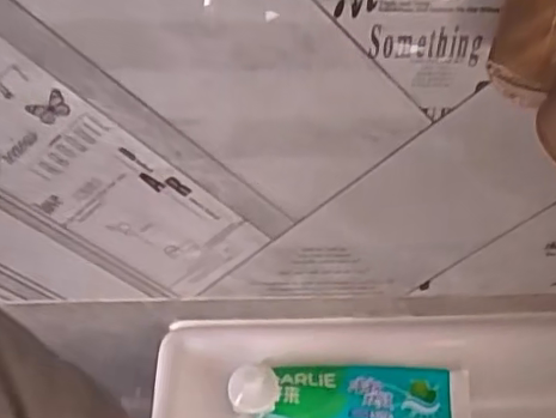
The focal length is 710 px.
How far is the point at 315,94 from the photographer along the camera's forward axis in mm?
417

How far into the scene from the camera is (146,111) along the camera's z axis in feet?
1.388

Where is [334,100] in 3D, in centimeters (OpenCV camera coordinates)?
(3.3, -6.4, 42.0)

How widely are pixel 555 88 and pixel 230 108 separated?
0.182m

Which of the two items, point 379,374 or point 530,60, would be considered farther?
point 379,374

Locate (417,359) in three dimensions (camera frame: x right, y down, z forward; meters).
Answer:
(0.108, 0.117, 0.539)

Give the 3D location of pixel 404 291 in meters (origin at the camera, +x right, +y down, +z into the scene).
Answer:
(0.097, 0.063, 0.535)

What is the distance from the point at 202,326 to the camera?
55.2 centimetres

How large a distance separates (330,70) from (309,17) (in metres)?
0.035

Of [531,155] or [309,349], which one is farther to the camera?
[309,349]

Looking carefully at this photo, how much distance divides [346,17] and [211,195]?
0.489ft

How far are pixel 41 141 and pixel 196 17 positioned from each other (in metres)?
0.129

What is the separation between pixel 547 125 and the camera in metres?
0.350

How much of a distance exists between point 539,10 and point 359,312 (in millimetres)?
274

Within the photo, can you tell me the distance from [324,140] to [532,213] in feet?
0.525

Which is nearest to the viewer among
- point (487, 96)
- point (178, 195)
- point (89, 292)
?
point (487, 96)

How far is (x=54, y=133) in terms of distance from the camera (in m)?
0.431

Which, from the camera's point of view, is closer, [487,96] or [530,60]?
[530,60]

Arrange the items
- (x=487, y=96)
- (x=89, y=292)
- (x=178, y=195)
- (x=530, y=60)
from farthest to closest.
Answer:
(x=89, y=292), (x=178, y=195), (x=487, y=96), (x=530, y=60)

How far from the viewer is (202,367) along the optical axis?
52.9 centimetres

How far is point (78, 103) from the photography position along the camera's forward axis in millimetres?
418

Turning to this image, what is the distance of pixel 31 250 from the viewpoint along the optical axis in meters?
0.497

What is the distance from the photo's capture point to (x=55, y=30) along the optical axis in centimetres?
38.8
